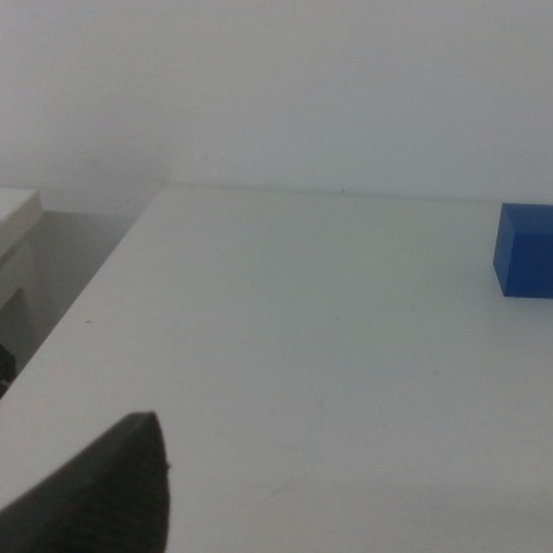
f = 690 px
What forward distance along the tool axis separates the fingertips from the blue cube? No need to be exact.
Answer: 338 mm
How far across, left or right, is the blue cube from the jaws? No need to be exact.
Answer: 116 mm to the right
